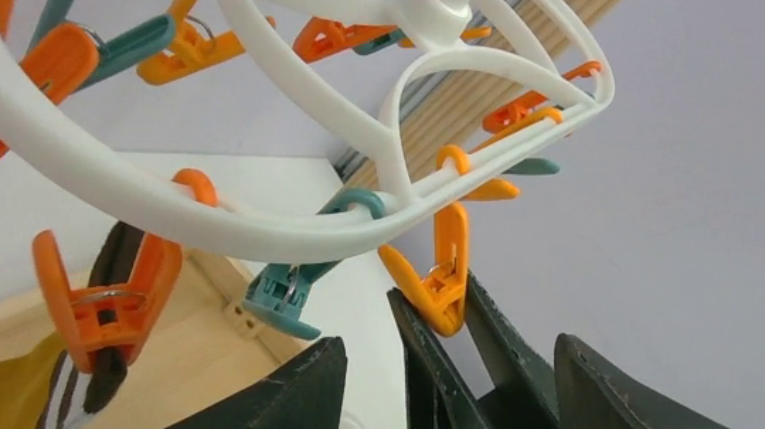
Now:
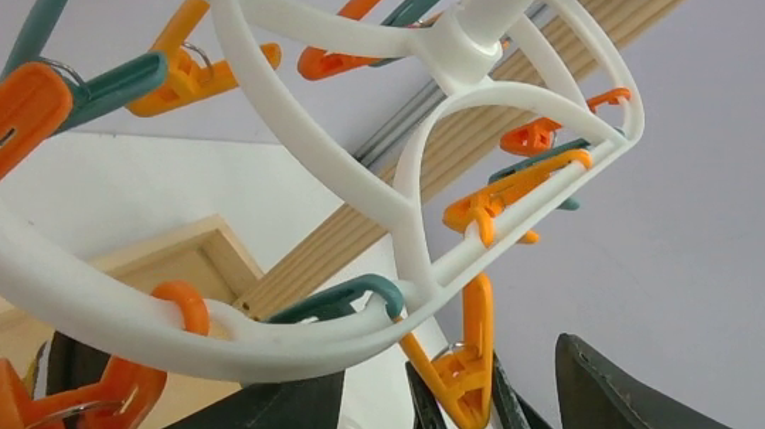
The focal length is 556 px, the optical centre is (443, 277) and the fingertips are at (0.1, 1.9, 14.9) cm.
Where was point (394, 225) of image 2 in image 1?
[375, 152]
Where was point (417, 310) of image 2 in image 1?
[397, 212]
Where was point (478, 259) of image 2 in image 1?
[454, 181]
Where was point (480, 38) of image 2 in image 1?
[451, 2]
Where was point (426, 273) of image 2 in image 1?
[406, 187]
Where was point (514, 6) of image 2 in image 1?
out of view
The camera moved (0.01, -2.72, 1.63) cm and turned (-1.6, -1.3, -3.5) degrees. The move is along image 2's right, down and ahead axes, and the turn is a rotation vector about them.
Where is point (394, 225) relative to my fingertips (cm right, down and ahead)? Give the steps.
Same point in image 1: (375, 152)
Lens distortion: small
With the camera's turn undone = (375, 152) rotated by (1.6, 1.3, 3.5) degrees = (396, 132)
Parallax in y = 132 - 225 = -93 px
Pixels from centre = 132 - 277 = -145 px
Depth = (focal length × move down - pixels from centre × move ahead) / parallax = (556 × (-2.72) - (-145) × 1.63) / (-93) = (-1512.32 - (-236.35)) / (-93) = -1275.97 / (-93) = 13.7 cm
Right of the camera = (x - centre x) × depth / focal length = (394 - 443) × 13.7 / 556 = -1.2 cm
Down from the camera = (y - centre y) × depth / focal length = (225 - 277) × 13.7 / 556 = -1.3 cm
From the fingertips = (right, down, depth) - fingertips = (-1.2, -1.3, 13.7) - (0.1, 1.9, 14.9) = (-1.3, -3.2, -1.2) cm
Between the fingers? no
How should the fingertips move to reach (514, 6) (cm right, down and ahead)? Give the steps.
Same point in image 1: out of view, so can't triangulate
Estimated depth ≈ 16.9 cm
Right of the camera = (x - centre x) × depth / focal length = (514 - 443) × 16.9 / 556 = 2.2 cm
Down from the camera = (y - centre y) × depth / focal length = (6 - 277) × 16.9 / 556 = -8.2 cm
From the fingertips = (right, down, depth) - fingertips = (2.2, -8.2, 16.9) - (0.1, 1.9, 14.9) = (2.1, -10.1, 2.0) cm
Between the fingers? no
